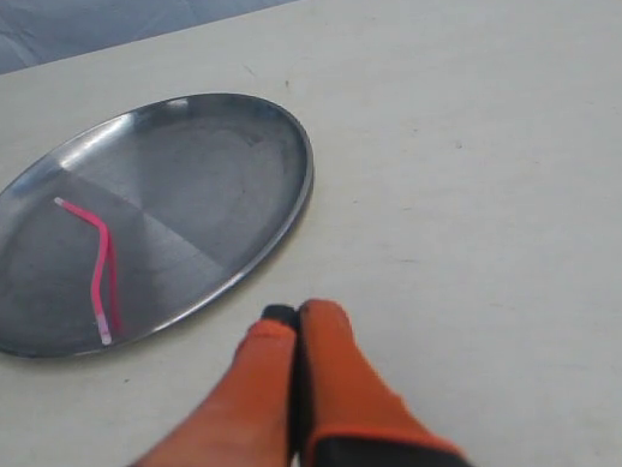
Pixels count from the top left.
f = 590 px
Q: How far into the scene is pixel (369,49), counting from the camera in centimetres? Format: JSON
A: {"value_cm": 50.4}
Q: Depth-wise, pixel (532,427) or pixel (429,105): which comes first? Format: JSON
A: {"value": "pixel (532,427)"}
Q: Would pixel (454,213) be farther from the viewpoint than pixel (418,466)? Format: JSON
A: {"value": true}
